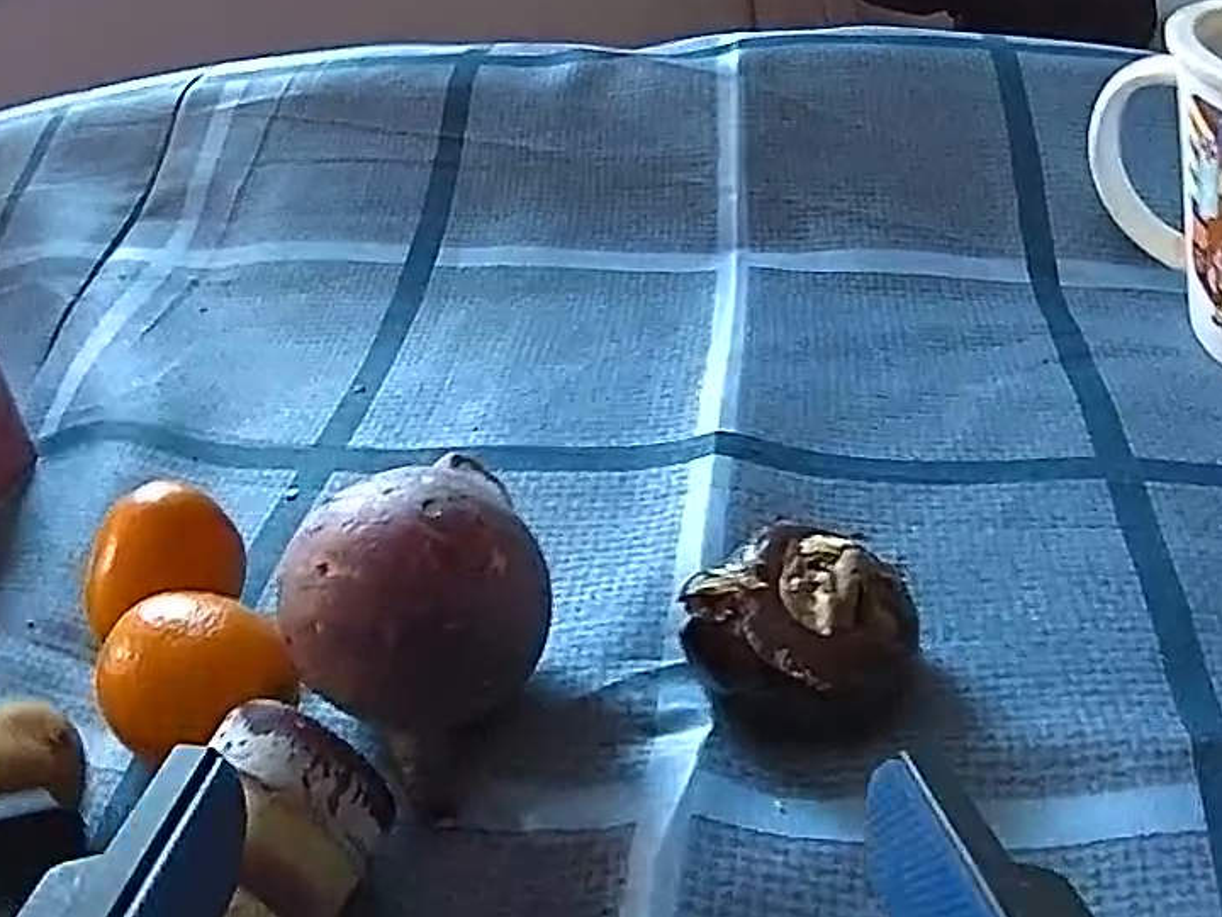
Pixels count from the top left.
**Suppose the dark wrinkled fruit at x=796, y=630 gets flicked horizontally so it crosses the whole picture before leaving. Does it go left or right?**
left

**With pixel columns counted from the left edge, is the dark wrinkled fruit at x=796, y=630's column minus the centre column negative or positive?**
positive

